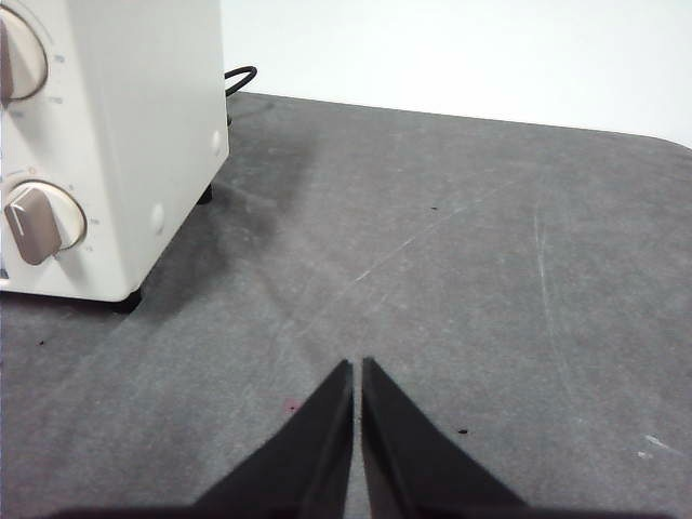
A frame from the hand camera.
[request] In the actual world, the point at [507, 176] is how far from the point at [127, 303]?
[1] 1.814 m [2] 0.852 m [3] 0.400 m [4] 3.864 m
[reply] [3] 0.400 m
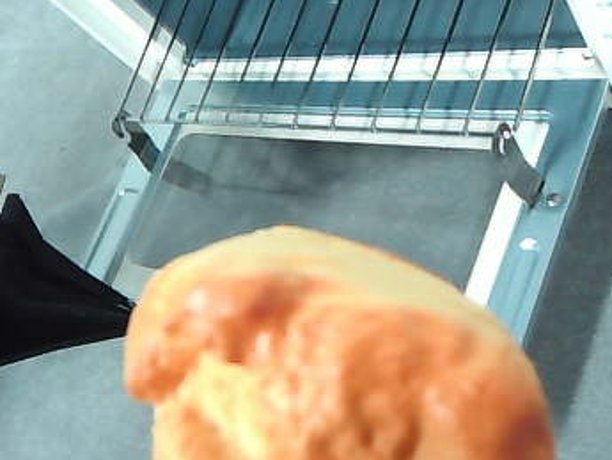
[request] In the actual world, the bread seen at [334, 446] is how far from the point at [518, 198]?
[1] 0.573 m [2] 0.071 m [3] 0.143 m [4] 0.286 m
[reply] [4] 0.286 m
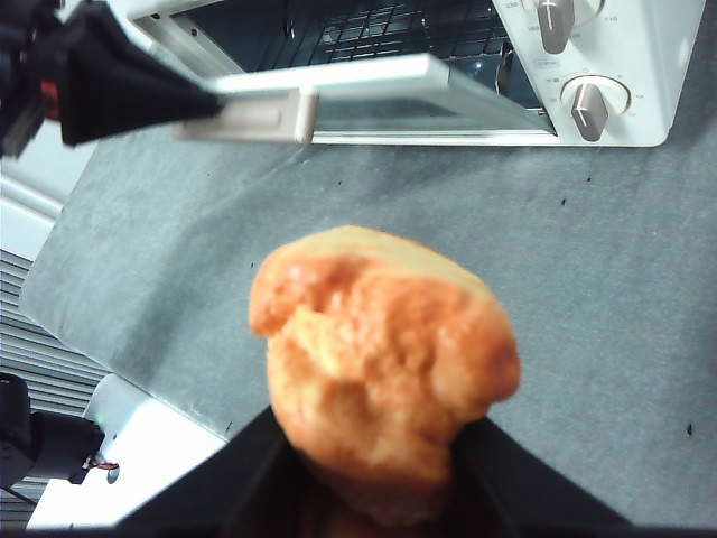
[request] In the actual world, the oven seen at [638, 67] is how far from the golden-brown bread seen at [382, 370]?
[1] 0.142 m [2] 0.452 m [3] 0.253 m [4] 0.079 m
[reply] [3] 0.253 m
